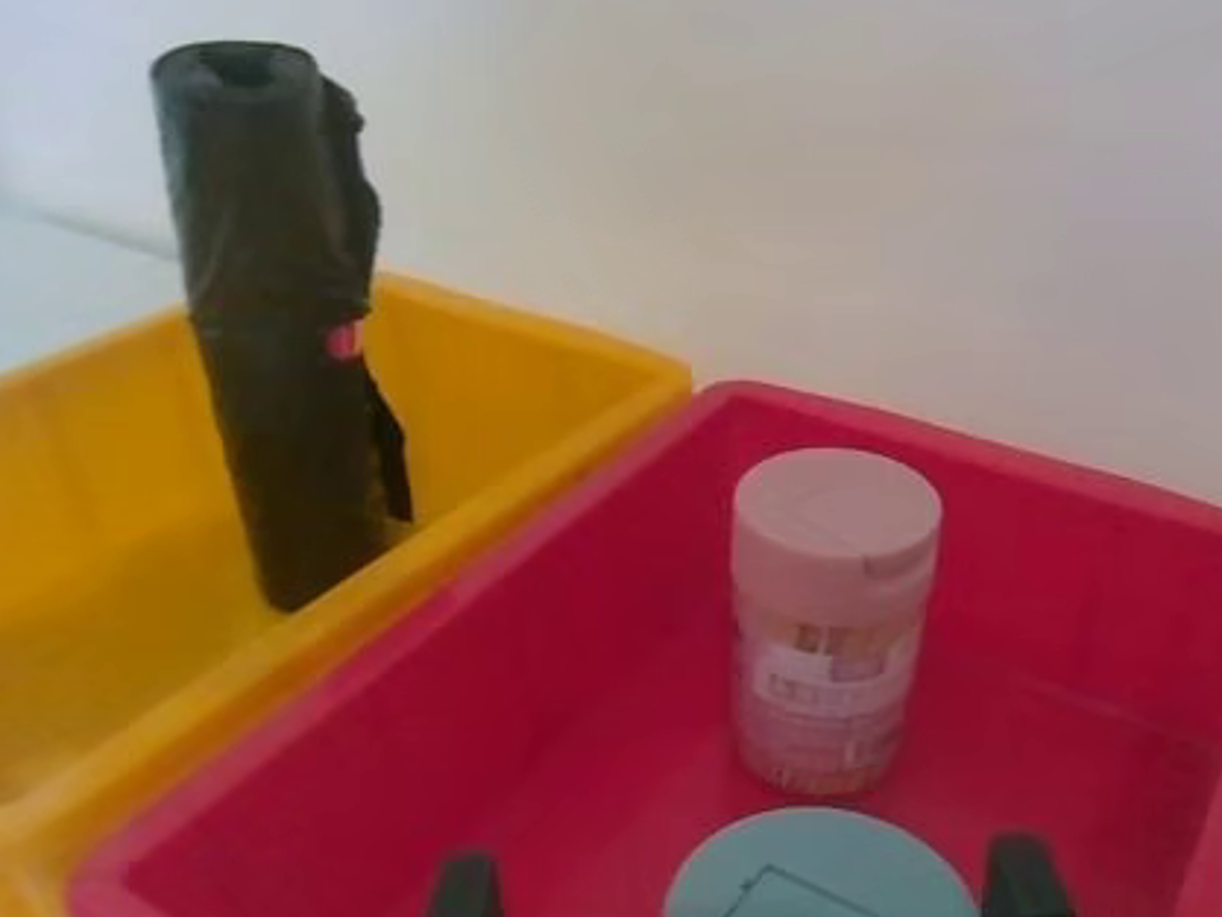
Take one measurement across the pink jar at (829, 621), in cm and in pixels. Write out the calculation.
Actual span ≈ 4.6 cm
Edges: (734, 615), (924, 627)
Span in the image = √((924 - 734)² + (627 - 615)²) = 190 px
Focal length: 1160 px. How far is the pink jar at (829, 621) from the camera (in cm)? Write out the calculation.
Depth = focal length × actual span / span in the image = 1160 × 4.6 / 190 = 28.1 cm
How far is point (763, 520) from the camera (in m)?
0.270
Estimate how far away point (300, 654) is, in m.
0.249
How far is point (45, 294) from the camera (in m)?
0.582
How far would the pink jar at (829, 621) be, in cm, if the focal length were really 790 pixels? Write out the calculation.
Depth = focal length × actual span / span in the image = 790 × 4.6 / 190 = 19.1 cm
